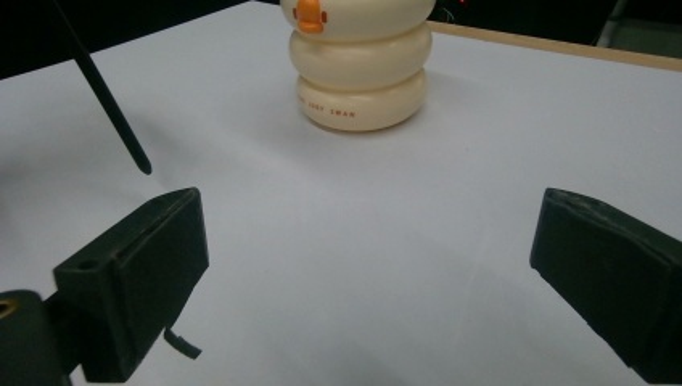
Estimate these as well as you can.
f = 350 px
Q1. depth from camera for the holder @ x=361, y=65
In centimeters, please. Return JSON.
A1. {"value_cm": 21.7}

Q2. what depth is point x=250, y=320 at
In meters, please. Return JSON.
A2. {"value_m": 0.154}

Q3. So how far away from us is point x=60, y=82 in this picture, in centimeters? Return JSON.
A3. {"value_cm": 36.5}

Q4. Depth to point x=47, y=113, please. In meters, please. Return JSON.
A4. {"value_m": 0.317}

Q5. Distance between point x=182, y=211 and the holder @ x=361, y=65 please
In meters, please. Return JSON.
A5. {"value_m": 0.168}

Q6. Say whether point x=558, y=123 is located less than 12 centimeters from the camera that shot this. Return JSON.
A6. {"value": false}

